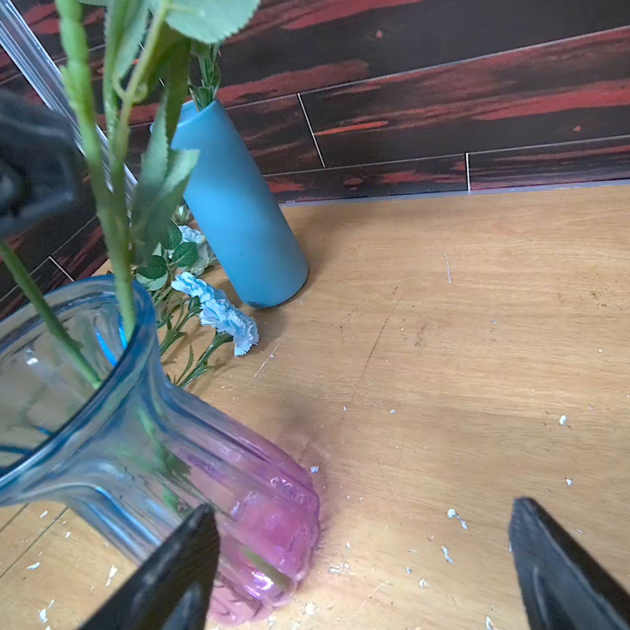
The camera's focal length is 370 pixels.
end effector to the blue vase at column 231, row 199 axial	34 cm
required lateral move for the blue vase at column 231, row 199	left
